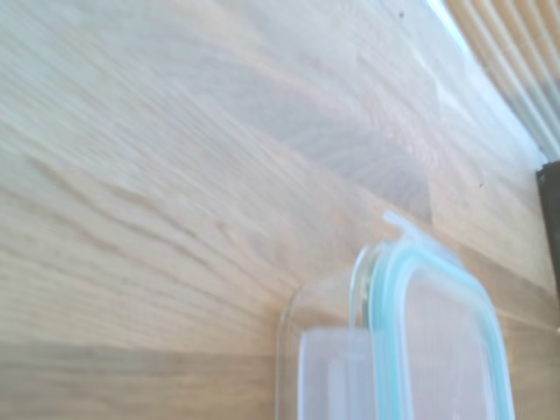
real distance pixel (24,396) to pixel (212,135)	12.1 cm
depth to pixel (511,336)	49.4 cm
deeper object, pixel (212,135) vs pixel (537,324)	Pixel (537,324)
